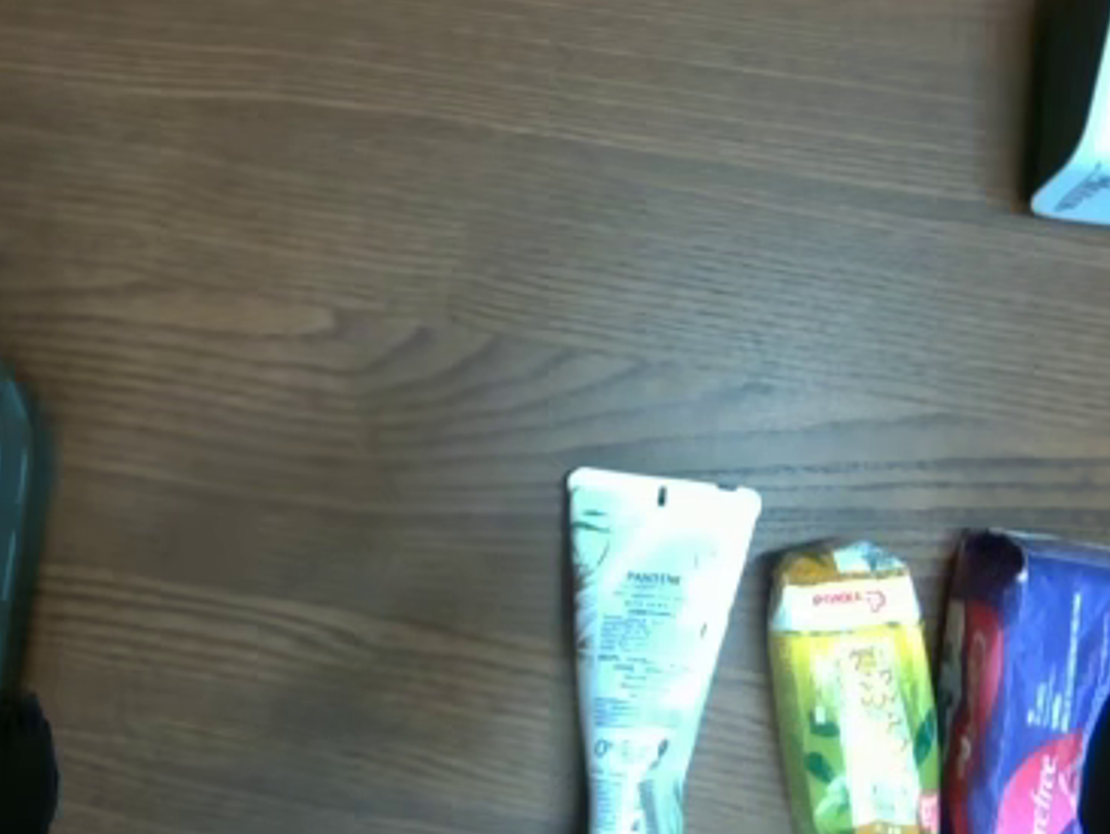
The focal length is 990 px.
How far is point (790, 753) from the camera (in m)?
0.376
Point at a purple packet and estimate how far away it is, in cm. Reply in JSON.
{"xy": [1084, 623], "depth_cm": 35.1}
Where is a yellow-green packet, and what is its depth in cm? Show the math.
Location: (847, 650)
Endpoints: (782, 746), (936, 732)
Apparent size = √((936 − 782)² + (746 − 732)²) = 155 px
True size ≈ 5.6 cm
Depth = focal length × true size ÷ apparent size = 990 × 5.6 ÷ 155 = 35.8 cm
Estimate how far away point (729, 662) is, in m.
0.407
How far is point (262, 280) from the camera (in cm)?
42.1
